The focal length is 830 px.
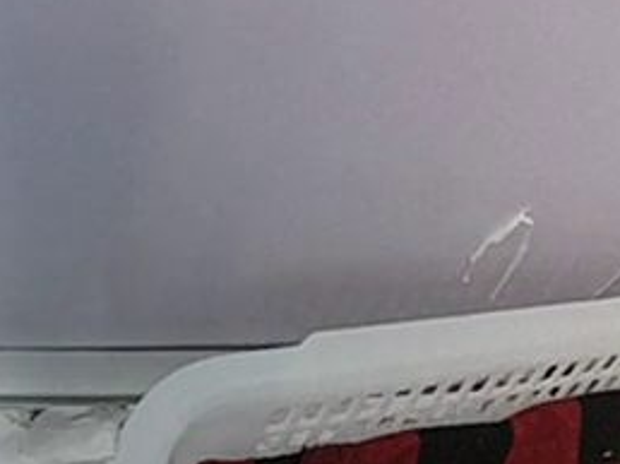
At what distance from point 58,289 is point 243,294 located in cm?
7.2

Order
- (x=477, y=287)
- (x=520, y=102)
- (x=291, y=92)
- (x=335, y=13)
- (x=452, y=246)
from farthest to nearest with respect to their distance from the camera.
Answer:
1. (x=477, y=287)
2. (x=452, y=246)
3. (x=520, y=102)
4. (x=291, y=92)
5. (x=335, y=13)

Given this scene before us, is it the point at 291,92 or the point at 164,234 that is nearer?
the point at 291,92

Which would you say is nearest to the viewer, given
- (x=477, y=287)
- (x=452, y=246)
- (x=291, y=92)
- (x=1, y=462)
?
(x=291, y=92)

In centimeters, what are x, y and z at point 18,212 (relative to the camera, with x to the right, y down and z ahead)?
(-9.3, -0.6, 25.4)

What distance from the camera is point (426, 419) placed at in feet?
0.894

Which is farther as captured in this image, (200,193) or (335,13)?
(200,193)

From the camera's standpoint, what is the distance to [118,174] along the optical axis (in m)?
0.249

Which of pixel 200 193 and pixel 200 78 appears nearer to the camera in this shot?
pixel 200 78

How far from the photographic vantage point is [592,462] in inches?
11.98

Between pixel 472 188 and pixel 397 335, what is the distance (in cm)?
7.3

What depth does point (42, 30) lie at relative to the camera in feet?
0.643

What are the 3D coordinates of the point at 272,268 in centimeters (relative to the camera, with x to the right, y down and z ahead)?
(-1.4, 1.4, 31.4)

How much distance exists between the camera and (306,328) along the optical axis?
1.175 ft

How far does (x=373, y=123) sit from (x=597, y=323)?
112 mm

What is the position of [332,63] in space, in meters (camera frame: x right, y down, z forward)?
(0.007, -0.047, 0.230)

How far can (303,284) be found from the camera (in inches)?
12.96

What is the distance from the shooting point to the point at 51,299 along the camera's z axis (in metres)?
0.300

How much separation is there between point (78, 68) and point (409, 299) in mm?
192

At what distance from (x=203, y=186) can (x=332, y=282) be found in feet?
0.285

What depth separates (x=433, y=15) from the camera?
0.733ft

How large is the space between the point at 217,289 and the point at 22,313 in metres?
0.076

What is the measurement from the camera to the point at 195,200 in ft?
0.884
